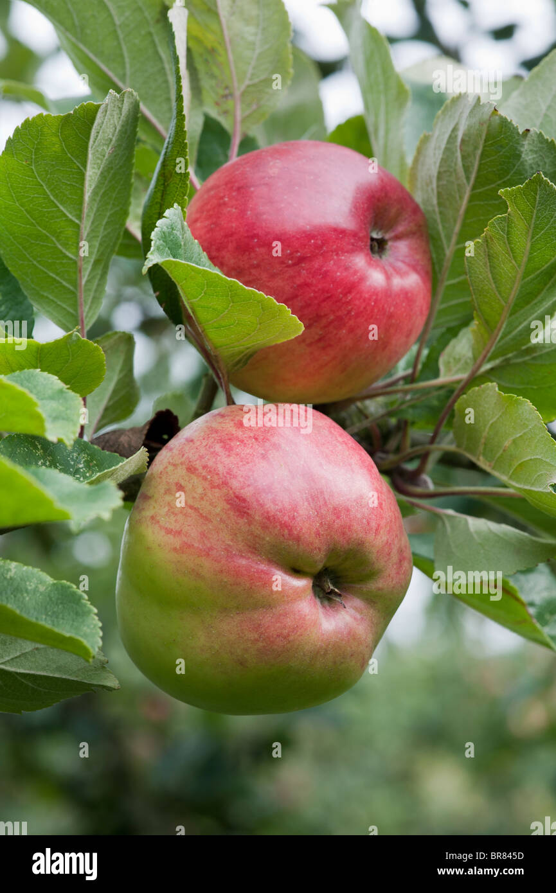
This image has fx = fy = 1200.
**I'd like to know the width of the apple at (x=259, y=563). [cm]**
Best guess: 8.1 centimeters.

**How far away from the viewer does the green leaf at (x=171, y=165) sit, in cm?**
I'd say 30.6 centimeters.

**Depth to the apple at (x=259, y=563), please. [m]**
It's about 0.299 meters away.

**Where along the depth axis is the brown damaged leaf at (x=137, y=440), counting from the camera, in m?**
0.332 meters.

